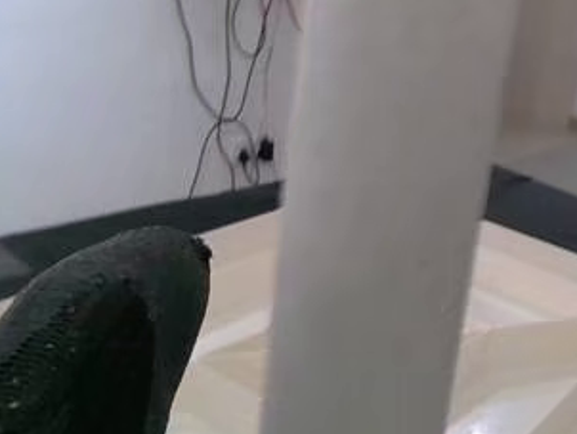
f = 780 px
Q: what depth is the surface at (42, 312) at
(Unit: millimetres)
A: 77 millimetres
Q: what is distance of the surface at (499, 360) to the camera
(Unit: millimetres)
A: 480 millimetres
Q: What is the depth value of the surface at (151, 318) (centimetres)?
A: 8.6 centimetres
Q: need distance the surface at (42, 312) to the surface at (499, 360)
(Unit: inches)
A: 17.3 inches
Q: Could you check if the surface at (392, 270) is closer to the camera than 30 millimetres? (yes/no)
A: No
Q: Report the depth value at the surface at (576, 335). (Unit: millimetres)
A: 500 millimetres
